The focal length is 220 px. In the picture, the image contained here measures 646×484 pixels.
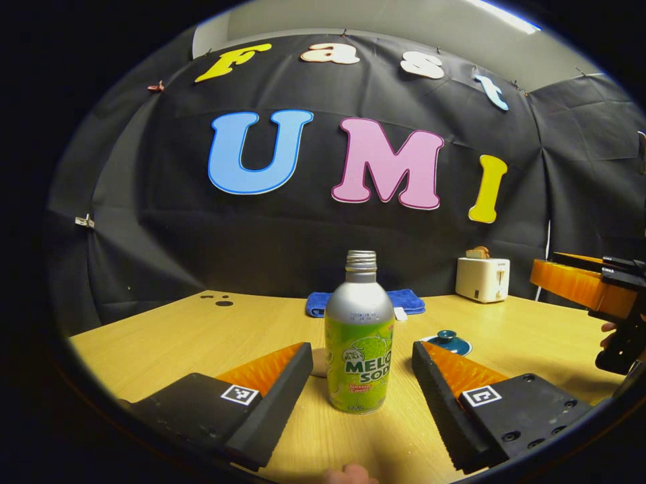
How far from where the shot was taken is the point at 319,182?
0.60 m

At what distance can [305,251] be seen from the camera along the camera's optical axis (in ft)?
2.08

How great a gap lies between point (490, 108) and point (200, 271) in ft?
4.45

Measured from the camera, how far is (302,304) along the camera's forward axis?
600 millimetres

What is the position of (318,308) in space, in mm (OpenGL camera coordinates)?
(-15, -188, -517)

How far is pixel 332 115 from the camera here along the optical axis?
576mm

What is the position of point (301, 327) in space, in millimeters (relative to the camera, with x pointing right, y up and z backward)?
(-53, -210, -434)

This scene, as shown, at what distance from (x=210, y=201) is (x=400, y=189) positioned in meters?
0.59

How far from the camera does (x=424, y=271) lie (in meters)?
0.66

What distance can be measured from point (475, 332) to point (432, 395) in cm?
37.6

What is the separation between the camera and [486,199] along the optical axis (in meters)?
0.60

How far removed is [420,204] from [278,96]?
2.085ft

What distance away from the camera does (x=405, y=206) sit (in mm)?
613

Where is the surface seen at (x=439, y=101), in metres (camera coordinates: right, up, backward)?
(0.395, 0.608, -0.552)

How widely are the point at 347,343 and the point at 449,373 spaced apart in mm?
96

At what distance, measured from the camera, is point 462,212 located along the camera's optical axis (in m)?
0.62

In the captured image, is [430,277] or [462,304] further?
[430,277]

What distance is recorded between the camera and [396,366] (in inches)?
10.19

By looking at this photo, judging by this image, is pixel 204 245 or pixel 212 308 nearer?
pixel 212 308

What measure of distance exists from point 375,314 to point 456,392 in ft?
0.34
